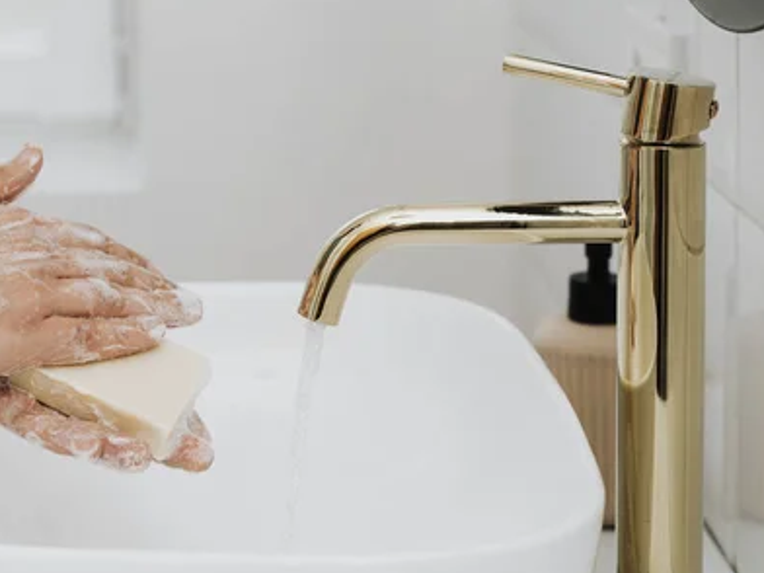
What depth does the camera see the gold faucet at x=644, y=343 at? Roughly is fine.
Answer:
1.3 metres
Give me the range from the camera to the sink rim at x=207, y=556. Roughly is fine.
Answer:
1.1 metres
Depth to the soap dispenser at x=589, y=361, please. Roughly is fine.
Answer:
1.5 metres
